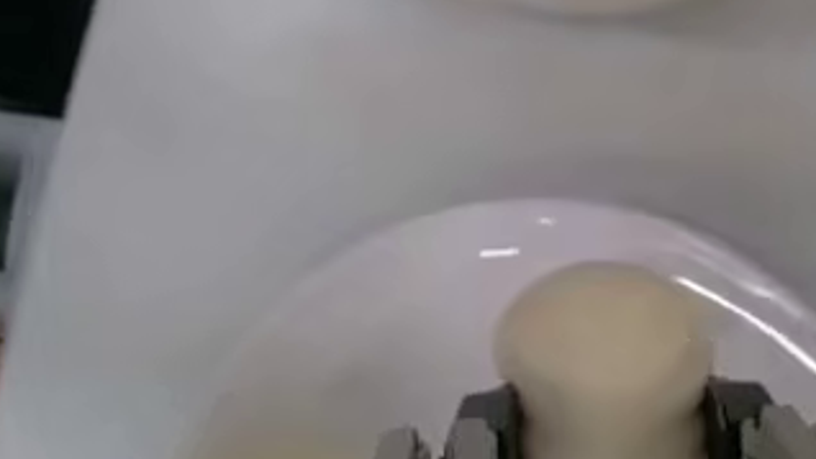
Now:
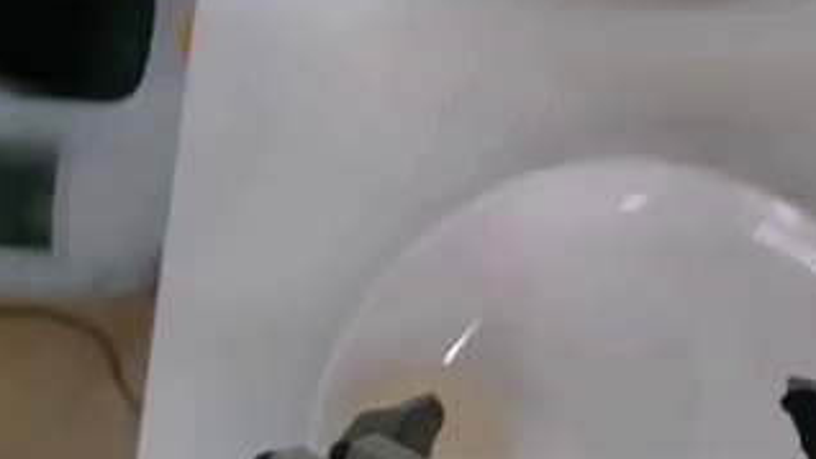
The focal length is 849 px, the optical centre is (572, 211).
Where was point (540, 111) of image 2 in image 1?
[473, 137]
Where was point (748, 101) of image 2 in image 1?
[711, 140]
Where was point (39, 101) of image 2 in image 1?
[7, 114]
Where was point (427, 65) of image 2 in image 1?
[351, 79]
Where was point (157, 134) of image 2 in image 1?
hidden
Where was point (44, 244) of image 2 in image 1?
out of view
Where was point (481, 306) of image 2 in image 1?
[382, 353]
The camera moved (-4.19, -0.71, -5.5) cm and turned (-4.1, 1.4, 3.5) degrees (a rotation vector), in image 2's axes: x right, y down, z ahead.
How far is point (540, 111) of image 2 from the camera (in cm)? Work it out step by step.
Match in image 1: (473, 137)
Lens distortion: small
With the camera's turn undone = (473, 137) rotated by (4.1, -1.4, -3.5) degrees = (445, 82)
Shift in x = 445 - 540 = -95 px
Pixels from centre = 445 - 572 = -127 px
Depth = (focal length × move right - pixels from centre × move ahead) / shift = (849 × (-4.19) - (-127) × (-5.5)) / (-95) = (-3557.31 - 698.5) / (-95) = -4255.81 / (-95) = 44.8 cm
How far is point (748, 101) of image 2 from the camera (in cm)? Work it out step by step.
Match in image 1: (711, 140)
Lens distortion: small
With the camera's turn undone = (711, 140) rotated by (4.1, -1.4, -3.5) degrees = (684, 71)
Shift in x = 684 - 748 = -64 px
Pixels from centre = 684 - 572 = 112 px
Depth = (focal length × move right - pixels from centre × move ahead) / shift = (849 × (-4.19) - 112 × (-5.5)) / (-64) = (-3557.31 - (-616)) / (-64) = -2941.31 / (-64) = 46.0 cm
